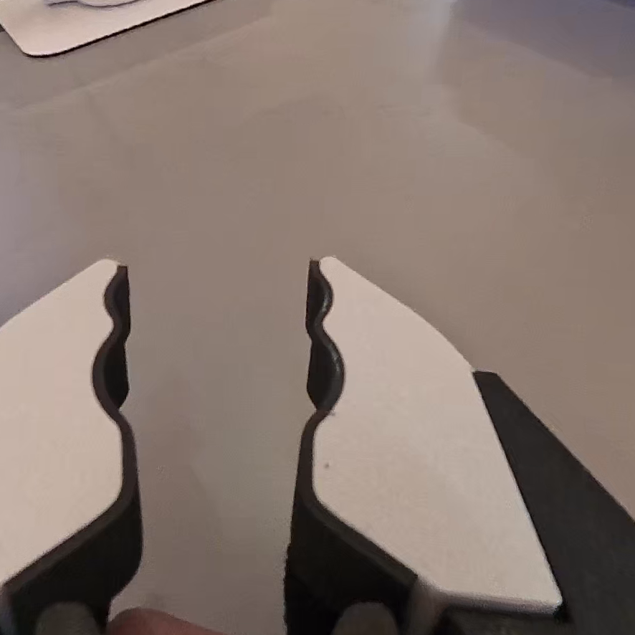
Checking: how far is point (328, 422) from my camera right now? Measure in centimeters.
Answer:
8.4 centimeters
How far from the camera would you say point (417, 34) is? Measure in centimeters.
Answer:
42.1 centimeters
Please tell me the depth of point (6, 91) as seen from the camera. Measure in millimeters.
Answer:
397 millimeters
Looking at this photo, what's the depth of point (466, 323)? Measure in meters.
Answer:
0.248 meters
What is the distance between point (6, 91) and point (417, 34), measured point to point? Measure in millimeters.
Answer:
304 millimeters
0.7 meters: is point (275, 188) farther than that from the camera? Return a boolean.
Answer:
false
